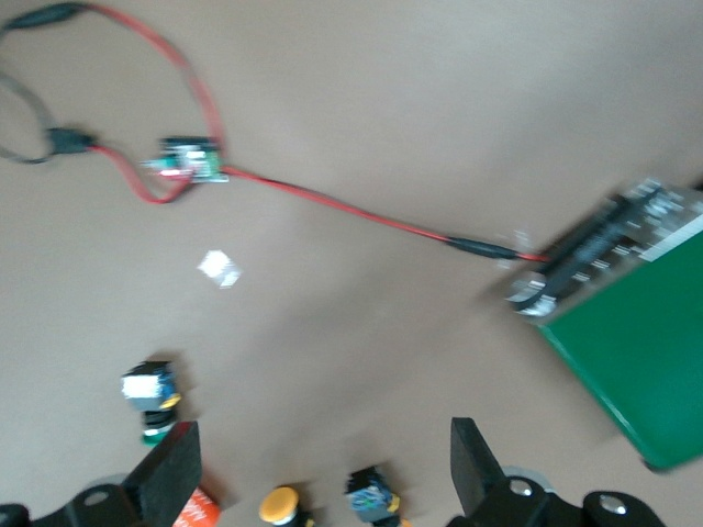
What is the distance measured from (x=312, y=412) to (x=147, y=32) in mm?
357

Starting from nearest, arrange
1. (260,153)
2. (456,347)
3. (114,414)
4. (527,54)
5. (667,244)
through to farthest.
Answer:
1. (667,244)
2. (527,54)
3. (260,153)
4. (456,347)
5. (114,414)

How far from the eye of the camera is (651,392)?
0.291m

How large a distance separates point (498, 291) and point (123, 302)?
0.347m

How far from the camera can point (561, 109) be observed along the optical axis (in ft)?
0.998

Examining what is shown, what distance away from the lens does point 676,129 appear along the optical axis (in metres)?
0.298

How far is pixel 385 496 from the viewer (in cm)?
40.9

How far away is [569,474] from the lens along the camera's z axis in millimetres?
400

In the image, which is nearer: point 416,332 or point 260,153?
point 260,153

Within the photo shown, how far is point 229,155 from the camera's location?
0.347 m

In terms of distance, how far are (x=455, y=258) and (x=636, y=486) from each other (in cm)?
28.2

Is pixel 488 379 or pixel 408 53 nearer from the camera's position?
pixel 408 53

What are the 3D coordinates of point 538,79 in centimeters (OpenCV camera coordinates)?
(13.1, -13.4, 30.0)

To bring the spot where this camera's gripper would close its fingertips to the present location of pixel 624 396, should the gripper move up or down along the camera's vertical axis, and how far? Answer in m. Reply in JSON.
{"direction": "down", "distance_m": 0.028}

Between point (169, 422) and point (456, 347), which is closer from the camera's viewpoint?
point (456, 347)

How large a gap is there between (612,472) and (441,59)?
395mm

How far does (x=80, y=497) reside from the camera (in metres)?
0.103

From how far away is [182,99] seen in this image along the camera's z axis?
0.337 metres

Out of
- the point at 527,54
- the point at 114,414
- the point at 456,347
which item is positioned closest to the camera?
the point at 527,54

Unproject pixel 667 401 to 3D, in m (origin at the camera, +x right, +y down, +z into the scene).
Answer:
(0.216, 0.092, 0.291)

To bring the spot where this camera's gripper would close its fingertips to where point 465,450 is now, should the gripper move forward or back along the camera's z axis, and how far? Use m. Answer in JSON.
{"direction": "back", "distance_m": 0.035}

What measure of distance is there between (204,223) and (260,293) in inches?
3.09

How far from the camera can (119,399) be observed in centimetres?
44.8

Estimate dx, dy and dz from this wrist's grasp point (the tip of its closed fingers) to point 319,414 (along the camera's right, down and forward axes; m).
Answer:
(-0.025, 0.082, 0.254)

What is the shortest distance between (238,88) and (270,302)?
181mm

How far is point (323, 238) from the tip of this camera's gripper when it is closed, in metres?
0.215

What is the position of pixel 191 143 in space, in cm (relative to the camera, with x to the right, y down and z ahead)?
(-13.1, -10.1, 34.1)
